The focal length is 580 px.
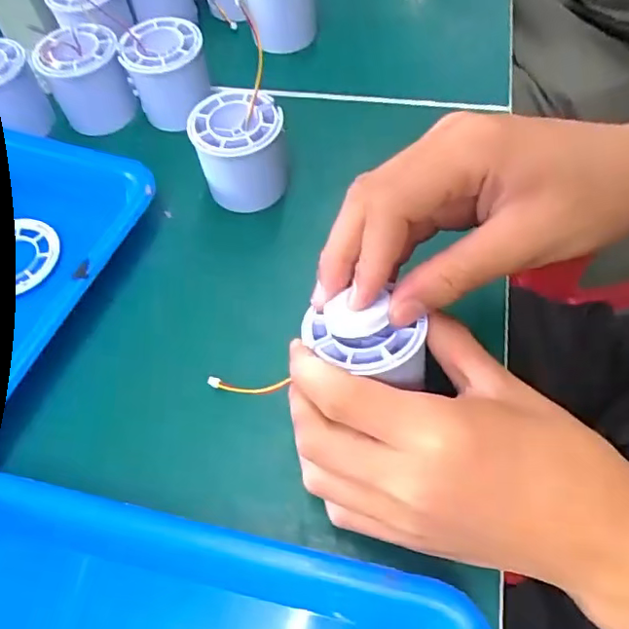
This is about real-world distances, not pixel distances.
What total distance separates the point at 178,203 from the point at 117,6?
179mm

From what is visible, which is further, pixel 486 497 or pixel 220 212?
pixel 220 212

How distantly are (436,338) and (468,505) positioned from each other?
73mm

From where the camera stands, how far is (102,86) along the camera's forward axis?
0.383 m

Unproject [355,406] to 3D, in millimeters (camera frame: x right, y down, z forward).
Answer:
(16, 36, 223)

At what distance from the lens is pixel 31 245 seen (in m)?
0.356

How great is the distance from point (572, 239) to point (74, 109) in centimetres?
33.3

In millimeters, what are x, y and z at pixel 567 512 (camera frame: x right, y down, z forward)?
(91, 71, 207)

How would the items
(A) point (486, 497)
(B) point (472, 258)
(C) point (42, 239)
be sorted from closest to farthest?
1. (A) point (486, 497)
2. (B) point (472, 258)
3. (C) point (42, 239)

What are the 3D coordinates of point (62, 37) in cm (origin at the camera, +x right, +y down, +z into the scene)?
(-16.9, -18.6, 38.7)

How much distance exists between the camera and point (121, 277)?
1.145 feet

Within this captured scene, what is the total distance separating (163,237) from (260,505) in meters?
0.178

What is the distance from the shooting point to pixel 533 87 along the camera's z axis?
67.2cm

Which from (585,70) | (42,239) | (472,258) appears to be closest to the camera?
(472,258)

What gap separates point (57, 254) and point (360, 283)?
207 millimetres

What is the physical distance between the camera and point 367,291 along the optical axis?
0.786 ft

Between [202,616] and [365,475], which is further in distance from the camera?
[202,616]

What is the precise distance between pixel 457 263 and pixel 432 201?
27mm

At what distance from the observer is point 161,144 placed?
1.330 ft

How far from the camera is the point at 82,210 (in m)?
0.357

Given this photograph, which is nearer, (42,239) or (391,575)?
(391,575)

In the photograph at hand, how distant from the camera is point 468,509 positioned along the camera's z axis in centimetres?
21.4

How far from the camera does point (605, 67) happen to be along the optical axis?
665mm
